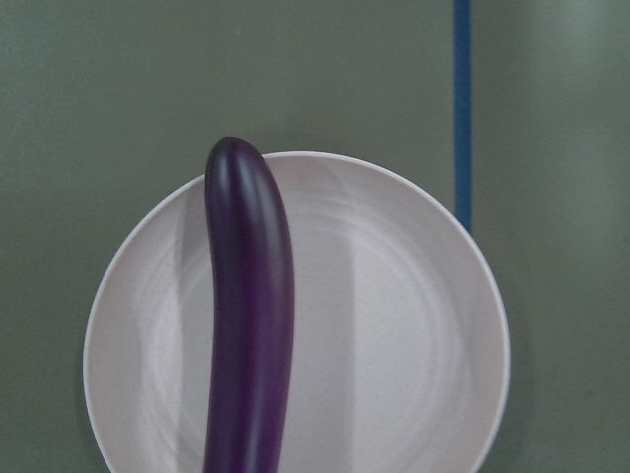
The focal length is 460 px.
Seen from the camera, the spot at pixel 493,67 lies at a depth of 27.4 cm.
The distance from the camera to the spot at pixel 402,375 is 26.2 cm.
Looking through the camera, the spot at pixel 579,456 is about 26.5 cm away.
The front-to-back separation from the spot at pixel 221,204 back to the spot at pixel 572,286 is 3.6 cm.
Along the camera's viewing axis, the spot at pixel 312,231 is 26.5 cm out.
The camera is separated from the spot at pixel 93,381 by 24.4 cm.
